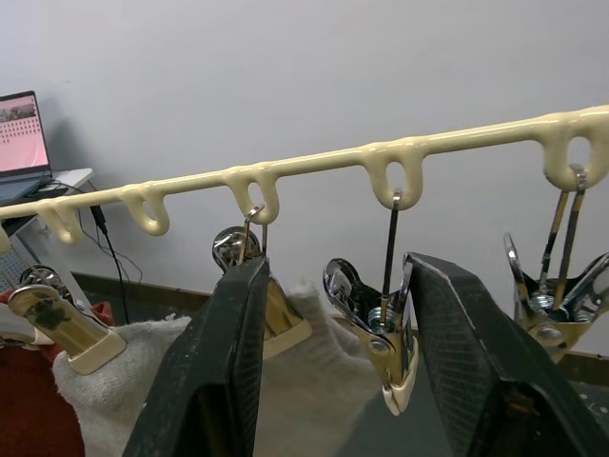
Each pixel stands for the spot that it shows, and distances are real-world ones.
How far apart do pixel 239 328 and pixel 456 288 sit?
1.74 inches

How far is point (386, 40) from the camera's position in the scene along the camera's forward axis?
0.666m

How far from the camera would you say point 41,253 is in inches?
41.26

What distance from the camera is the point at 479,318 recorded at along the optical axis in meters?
0.069

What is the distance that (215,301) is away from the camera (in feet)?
0.247

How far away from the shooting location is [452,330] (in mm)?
75

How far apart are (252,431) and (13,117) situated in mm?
1163

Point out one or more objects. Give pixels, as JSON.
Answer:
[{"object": "empty clip", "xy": [381, 328]}]

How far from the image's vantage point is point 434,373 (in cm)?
8.5

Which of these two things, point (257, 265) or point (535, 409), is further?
point (257, 265)

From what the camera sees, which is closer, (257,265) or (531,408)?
(531,408)

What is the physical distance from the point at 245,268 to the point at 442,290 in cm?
4.6

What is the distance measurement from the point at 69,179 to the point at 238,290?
112.7 cm

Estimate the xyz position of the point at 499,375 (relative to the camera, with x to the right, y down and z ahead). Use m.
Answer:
(0.031, 0.024, 0.060)

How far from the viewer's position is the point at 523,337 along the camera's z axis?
0.065 meters

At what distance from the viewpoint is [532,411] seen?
59 mm

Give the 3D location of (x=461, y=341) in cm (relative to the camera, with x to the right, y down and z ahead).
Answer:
(2.9, 2.1, 7.1)
